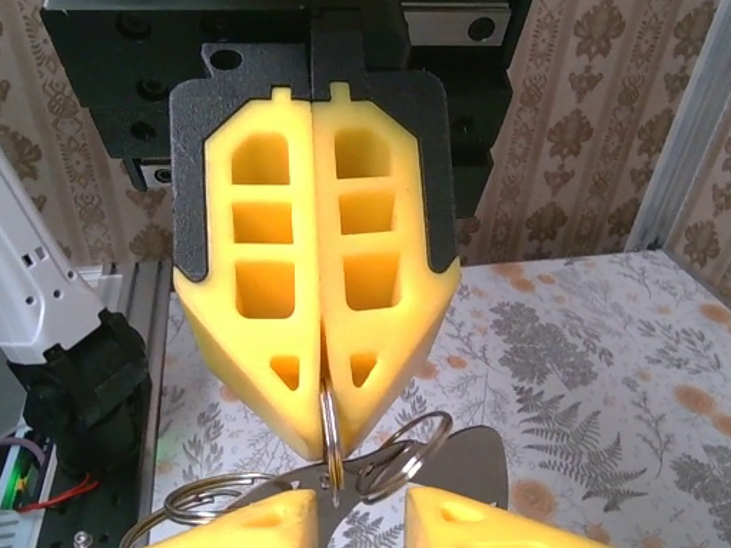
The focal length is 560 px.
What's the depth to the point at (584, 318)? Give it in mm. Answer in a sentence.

The depth of the point at (584, 318) is 693 mm.

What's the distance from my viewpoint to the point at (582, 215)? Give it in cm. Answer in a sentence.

The camera is separated from the point at (582, 215) by 86.7 cm.

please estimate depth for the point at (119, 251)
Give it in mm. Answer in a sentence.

In this image, the depth of the point at (119, 251) is roughly 731 mm.

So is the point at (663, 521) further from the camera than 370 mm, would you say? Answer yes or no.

yes

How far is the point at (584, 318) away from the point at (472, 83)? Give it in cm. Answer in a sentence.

The point at (584, 318) and the point at (472, 83) sit about 61.2 cm from each other.

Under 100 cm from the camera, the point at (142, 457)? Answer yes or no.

yes

